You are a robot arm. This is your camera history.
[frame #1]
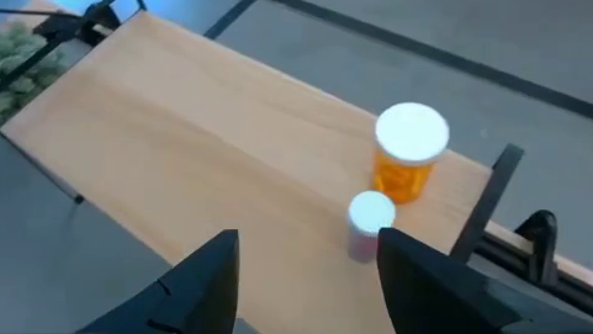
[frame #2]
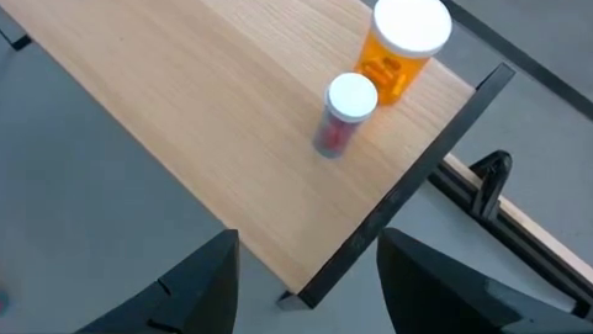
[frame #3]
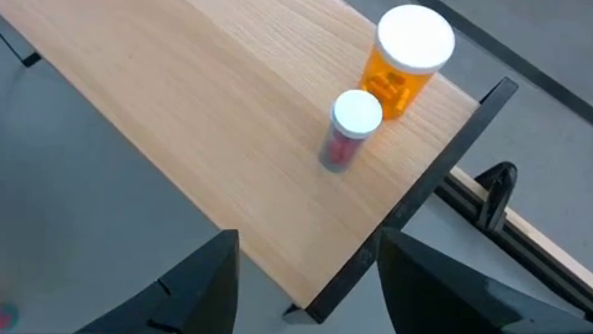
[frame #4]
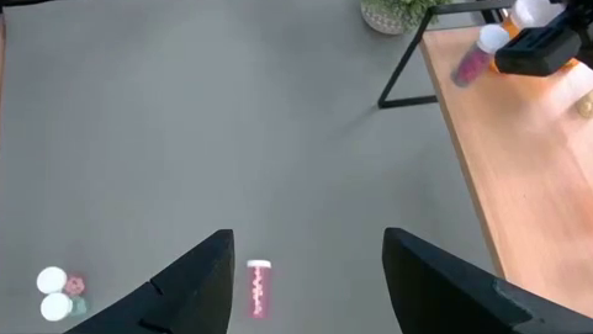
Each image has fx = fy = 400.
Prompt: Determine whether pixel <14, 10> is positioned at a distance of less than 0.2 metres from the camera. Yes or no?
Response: no

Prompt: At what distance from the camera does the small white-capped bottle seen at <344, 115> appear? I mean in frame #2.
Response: 0.21 metres

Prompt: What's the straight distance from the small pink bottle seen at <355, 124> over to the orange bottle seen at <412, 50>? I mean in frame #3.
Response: 0.06 metres

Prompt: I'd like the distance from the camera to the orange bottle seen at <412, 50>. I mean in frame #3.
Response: 0.23 metres

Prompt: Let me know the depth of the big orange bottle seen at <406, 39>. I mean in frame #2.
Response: 0.22 metres

